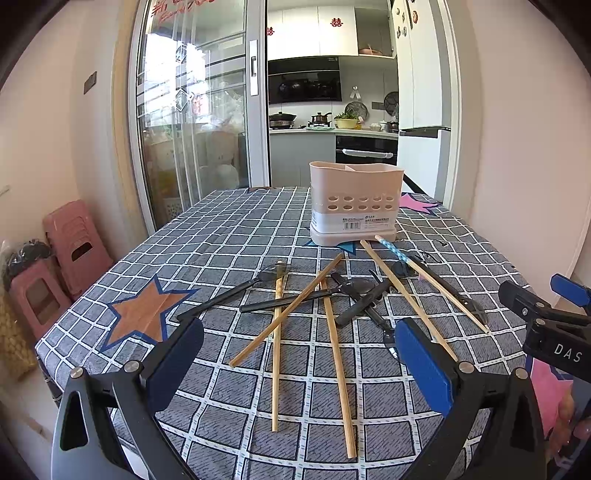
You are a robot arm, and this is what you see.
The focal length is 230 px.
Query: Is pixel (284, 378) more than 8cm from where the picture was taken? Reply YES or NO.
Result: YES
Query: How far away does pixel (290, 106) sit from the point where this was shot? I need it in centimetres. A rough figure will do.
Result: 219cm
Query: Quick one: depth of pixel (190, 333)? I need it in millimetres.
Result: 84mm
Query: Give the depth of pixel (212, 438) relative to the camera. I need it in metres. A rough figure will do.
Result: 0.12m
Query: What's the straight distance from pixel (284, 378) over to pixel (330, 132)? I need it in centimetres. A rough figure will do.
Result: 209cm
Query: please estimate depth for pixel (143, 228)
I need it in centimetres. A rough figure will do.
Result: 101cm
